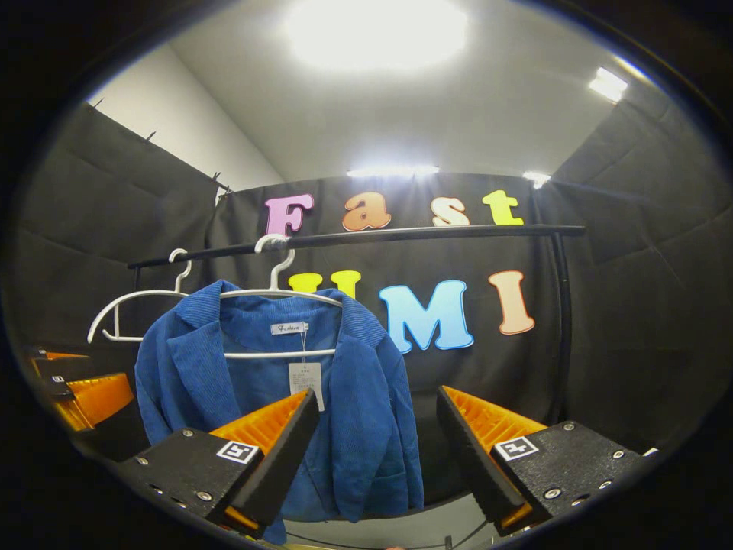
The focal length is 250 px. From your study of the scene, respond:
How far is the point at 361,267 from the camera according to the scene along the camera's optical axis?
3.436 ft

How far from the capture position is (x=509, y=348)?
846 mm

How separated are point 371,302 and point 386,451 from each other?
0.70 metres

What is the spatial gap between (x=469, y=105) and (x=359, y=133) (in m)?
0.97

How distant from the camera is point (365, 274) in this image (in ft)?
3.39

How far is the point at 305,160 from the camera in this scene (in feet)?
6.84

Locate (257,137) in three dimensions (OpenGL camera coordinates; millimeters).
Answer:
(-990, 1406, -1714)

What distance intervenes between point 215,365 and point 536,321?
1.11 meters

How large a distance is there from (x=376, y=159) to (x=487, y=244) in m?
1.61

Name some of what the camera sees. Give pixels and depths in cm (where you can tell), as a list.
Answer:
- paper tag [304, 377]: 33.3 cm
- blue corduroy jacket [351, 406]: 31.3 cm
- white hanger [277, 292]
- black rail [375, 236]: 33.1 cm

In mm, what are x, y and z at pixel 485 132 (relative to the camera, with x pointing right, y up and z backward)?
(1010, 1418, -1603)

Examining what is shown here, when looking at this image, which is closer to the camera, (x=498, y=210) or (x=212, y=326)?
(x=212, y=326)

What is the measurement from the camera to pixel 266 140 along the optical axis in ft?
5.81

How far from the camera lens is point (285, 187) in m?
1.27

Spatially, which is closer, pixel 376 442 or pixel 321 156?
pixel 376 442

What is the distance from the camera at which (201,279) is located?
3.479 ft

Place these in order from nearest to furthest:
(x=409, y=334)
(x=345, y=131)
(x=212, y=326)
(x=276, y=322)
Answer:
(x=212, y=326)
(x=276, y=322)
(x=409, y=334)
(x=345, y=131)

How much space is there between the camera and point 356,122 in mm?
1657
